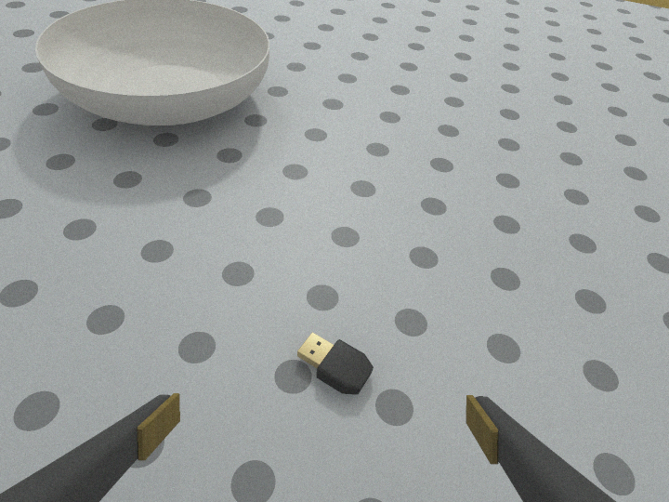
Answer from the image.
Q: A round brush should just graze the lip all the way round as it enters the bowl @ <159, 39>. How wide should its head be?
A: Around 14.5 centimeters
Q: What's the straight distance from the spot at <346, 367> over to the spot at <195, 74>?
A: Around 27.0 centimeters
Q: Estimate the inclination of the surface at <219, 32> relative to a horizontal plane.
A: Around 59 degrees
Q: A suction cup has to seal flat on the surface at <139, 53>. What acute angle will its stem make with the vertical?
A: Around 29 degrees
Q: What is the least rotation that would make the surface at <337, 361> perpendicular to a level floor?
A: Around 90 degrees
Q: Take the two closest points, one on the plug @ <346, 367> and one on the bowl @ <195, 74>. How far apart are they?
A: Around 15.8 centimeters
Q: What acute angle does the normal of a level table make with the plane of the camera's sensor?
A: Around 47 degrees
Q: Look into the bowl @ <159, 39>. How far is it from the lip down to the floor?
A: Around 3.7 centimeters
